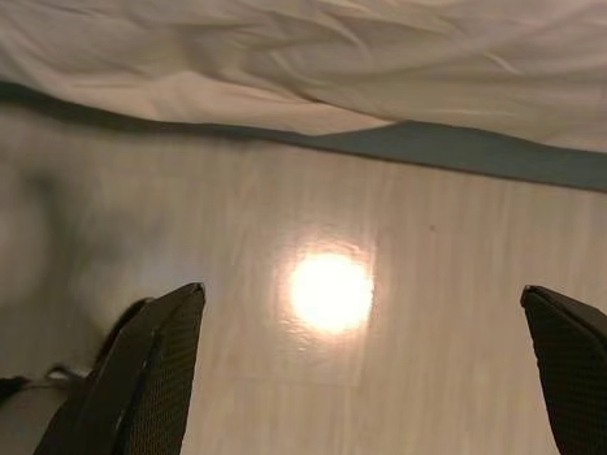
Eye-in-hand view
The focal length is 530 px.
Say how far the surface at (501, 420) is from the surface at (564, 229). Give it in cm. Answer: 30.7 cm
Nearer to camera: the surface at (356, 12), or the surface at (172, 313)? Answer: the surface at (172, 313)
Which has the larger depth value, the surface at (159, 116) or the surface at (86, 198)? Answer: the surface at (86, 198)
Tell me the distance from the camera to the surface at (137, 143). Give it in cm. Answer: 68.4 cm
What's the range from the camera to the surface at (501, 420)? Give it in cm. Answer: 77.2 cm
From the camera, how far is the surface at (564, 229)? Give it in cm. Answer: 79.2 cm
What's the 3D distance the surface at (356, 12) to the surface at (86, 198)? Give it in cm. Answer: 48.5 cm
